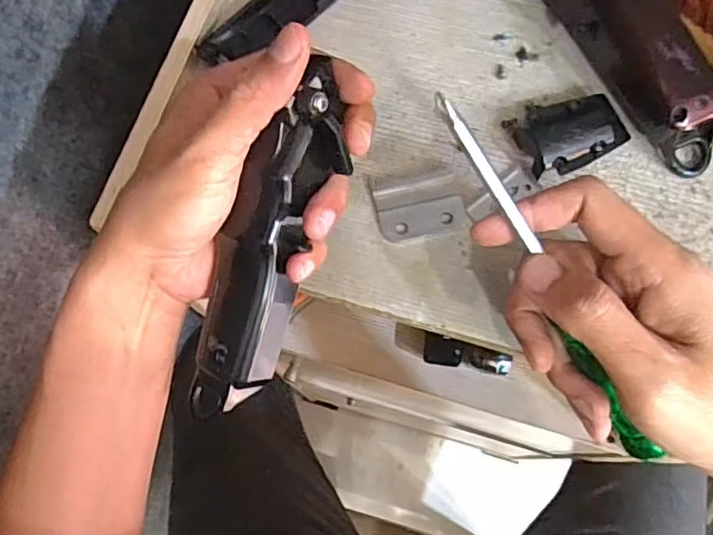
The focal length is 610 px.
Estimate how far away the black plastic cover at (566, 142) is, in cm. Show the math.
Opposite edges: (520, 150), (609, 100)
Physical span ~ 5.4 cm
Span in the image = sqrt((609 - 520)**2 + (150 - 100)**2) = 102 px
Distance from the camera = focal length * physical span / span in the image = 610 * 5.4 / 102 = 32.3 cm
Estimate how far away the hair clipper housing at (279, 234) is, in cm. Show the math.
Opposite edges: (330, 60), (194, 411)
Physical span ~ 16.8 cm
Span in the image = sqrt((330 - 194)**2 + (411 - 60)**2) = 376 px
Distance from the camera = focal length * physical span / span in the image = 610 * 16.8 / 376 = 27.3 cm
